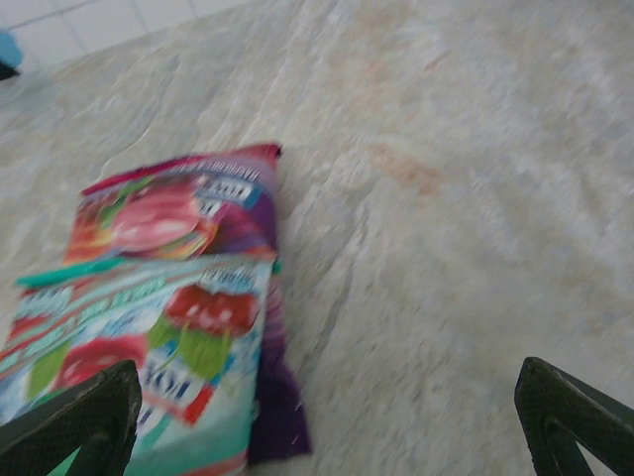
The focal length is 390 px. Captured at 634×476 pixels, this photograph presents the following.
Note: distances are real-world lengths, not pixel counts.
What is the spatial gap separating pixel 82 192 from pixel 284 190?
12.8 centimetres

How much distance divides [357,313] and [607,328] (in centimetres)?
10.2

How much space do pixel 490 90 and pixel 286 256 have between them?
0.171m

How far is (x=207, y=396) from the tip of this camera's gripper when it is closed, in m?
0.058

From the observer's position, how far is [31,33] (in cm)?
43.0

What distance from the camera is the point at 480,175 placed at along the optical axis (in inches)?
8.36

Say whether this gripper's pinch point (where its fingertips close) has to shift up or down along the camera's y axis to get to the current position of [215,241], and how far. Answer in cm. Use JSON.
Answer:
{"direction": "up", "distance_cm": 3.3}

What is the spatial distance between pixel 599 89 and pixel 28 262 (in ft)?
1.234

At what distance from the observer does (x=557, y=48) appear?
259mm

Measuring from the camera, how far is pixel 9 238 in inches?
10.73

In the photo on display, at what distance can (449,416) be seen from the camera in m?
0.149

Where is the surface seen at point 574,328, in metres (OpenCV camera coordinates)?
(0.104, 0.037, 0.157)

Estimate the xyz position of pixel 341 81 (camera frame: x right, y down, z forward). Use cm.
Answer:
(1.5, -11.8, 29.1)

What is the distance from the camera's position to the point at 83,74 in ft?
1.317

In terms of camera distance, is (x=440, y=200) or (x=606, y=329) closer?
(x=606, y=329)

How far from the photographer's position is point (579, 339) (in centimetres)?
15.4

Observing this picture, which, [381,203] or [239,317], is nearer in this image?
[239,317]

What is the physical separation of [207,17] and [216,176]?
30.0 centimetres

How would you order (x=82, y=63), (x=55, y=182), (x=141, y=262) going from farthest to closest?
1. (x=82, y=63)
2. (x=55, y=182)
3. (x=141, y=262)

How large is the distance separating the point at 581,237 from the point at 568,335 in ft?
0.165

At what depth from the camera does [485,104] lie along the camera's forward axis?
0.243 metres

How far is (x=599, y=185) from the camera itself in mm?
192

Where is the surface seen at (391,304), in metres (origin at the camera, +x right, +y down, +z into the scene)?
(0.033, 0.031, 0.180)

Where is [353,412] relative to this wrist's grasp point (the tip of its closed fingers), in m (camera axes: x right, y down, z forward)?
(0.011, 0.036, 0.063)

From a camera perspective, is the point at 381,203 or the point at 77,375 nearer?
the point at 77,375

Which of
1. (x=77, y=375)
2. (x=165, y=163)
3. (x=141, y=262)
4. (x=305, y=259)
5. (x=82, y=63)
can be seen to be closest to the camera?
(x=77, y=375)

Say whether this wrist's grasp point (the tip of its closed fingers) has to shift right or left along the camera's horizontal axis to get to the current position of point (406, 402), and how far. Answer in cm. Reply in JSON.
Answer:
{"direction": "right", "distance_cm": 3.3}
